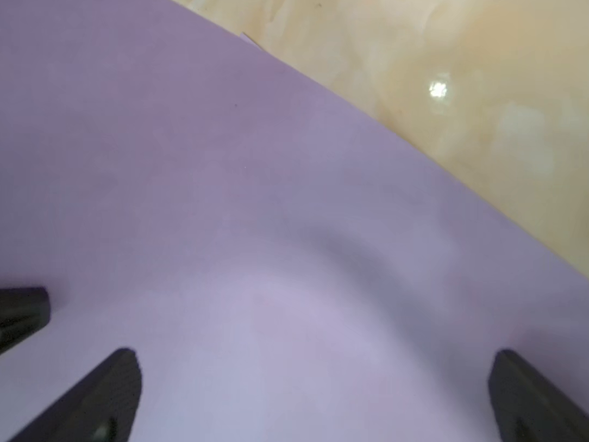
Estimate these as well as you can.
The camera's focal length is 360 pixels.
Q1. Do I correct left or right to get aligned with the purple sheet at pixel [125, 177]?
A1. Left.

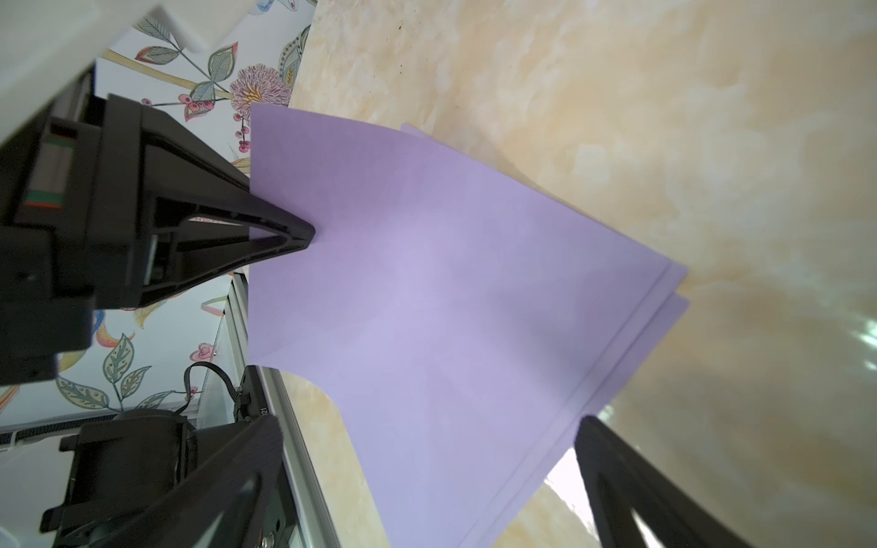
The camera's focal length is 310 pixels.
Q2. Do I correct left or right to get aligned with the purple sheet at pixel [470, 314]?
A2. Right.

